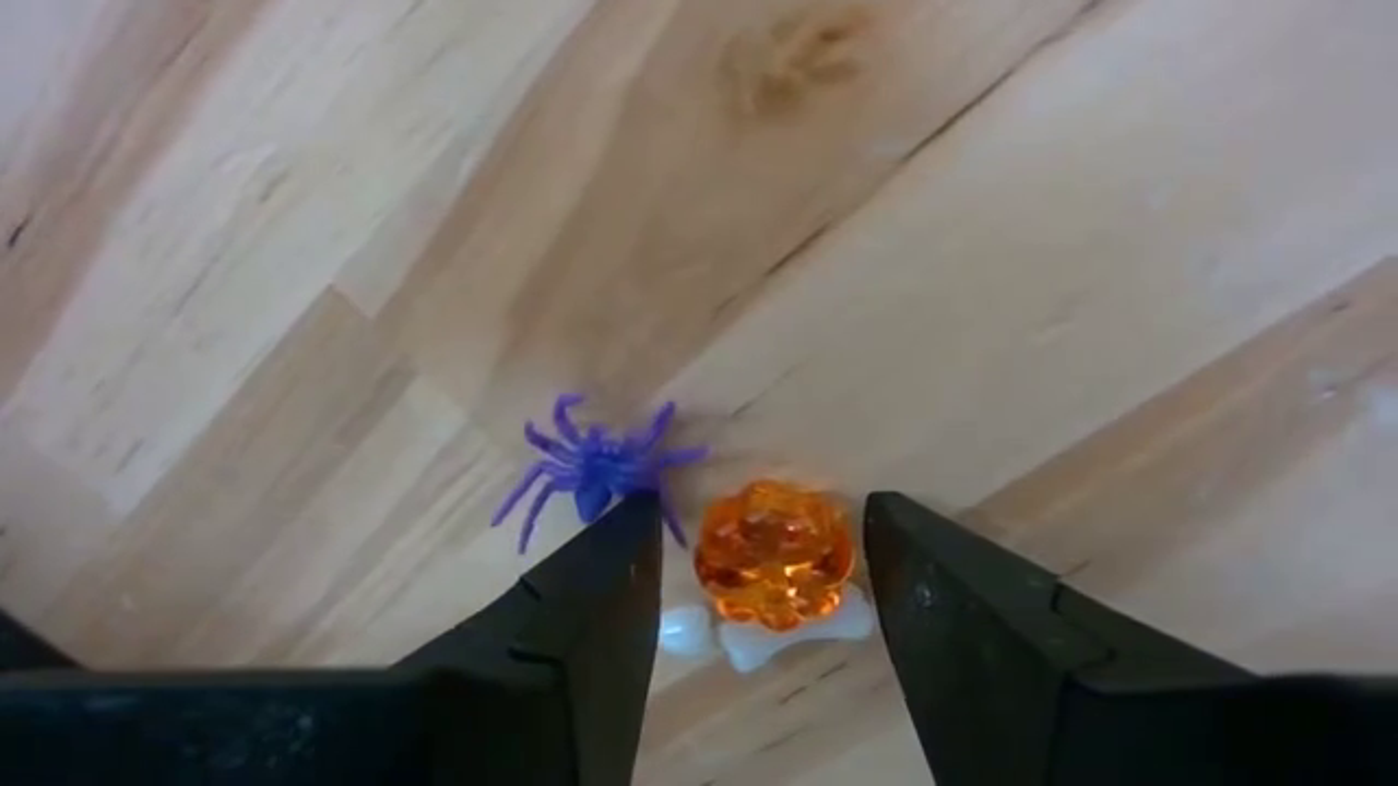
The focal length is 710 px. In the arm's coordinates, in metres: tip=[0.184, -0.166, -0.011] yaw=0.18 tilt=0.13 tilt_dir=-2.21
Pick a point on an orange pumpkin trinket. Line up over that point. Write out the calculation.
Orange pumpkin trinket: pixel (772, 553)
Going straight down, the gripper lands at: (770, 522)
Error right in the picture ≈ 0.000 m
Error up in the picture ≈ -0.004 m
Picture right, in the arm's axes = (cos(yaw), sin(yaw)) = (cos(0.18), sin(0.18)) = (0.984, 0.179)
Picture up, in the arm's axes = (-sin(yaw), cos(yaw)) = (-0.179, 0.984)
Move = error right · picture right + error up · picture up = 0.000 · (0.984, 0.179) + (-0.004) · (-0.179, 0.984) = (0.001, -0.004) m
Goal = tip + move = (0.184, -0.166) + (0.001, -0.004) = (0.185, -0.170) m
Length of the move = √(0.001² + (-0.004)²) = 0.004 m
Lined up to begin with (within 0.02 m)? 0.004 < 0.02, so yes
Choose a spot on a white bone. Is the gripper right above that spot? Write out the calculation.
White bone: pixel (752, 636)
Going straight down, the gripper lands at: (770, 522)
Error right in the picture ≈ -0.002 m
Error up in the picture ≈ -0.022 m
Picture right, in the arm's axes = (cos(yaw), sin(yaw)) = (cos(0.18), sin(0.18)) = (0.984, 0.179)
Picture up, in the arm's axes = (-sin(yaw), cos(yaw)) = (-0.179, 0.984)
Move = error right · picture right + error up · picture up = -0.002 · (0.984, 0.179) + (-0.022) · (-0.179, 0.984) = (0.002, -0.022) m
Goal = tip + move = (0.184, -0.166) + (0.002, -0.022) = (0.186, -0.188) m
Length of the move = √(0.002² + (-0.022)²) = 0.022 m
Lined up (within 0.02 m)? 0.022 ≥ 0.02, so no
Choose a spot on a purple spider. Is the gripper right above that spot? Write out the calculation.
Purple spider: pixel (586, 468)
Going straight down, the gripper lands at: (770, 522)
Error right in the picture ≈ -0.029 m
Error up in the picture ≈ 0.006 m
Picture right, in the arm's axes = (cos(yaw), sin(yaw)) = (cos(0.18), sin(0.18)) = (0.984, 0.179)
Picture up, in the arm's axes = (-sin(yaw), cos(yaw)) = (-0.179, 0.984)
Move = error right · picture right + error up · picture up = -0.029 · (0.984, 0.179) + 0.006 · (-0.179, 0.984) = (-0.030, 0.001) m
Goal = tip + move = (0.184, -0.166) + (-0.030, 0.001) = (0.154, -0.165) m
Length of the move = √((-0.030)² + 0.001²) = 0.030 m
Lined up (within 0.02 m)? 0.030 ≥ 0.02, so no
